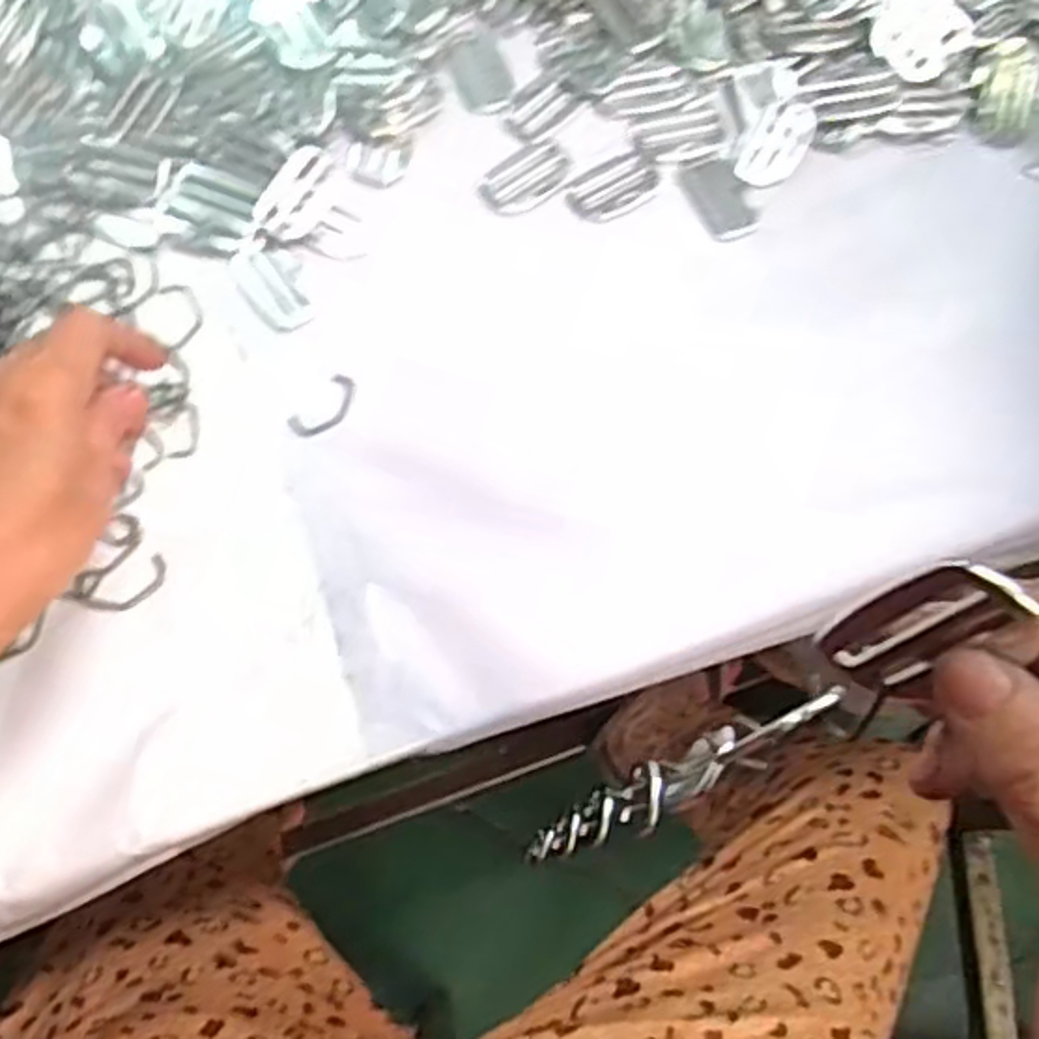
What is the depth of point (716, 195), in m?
0.501
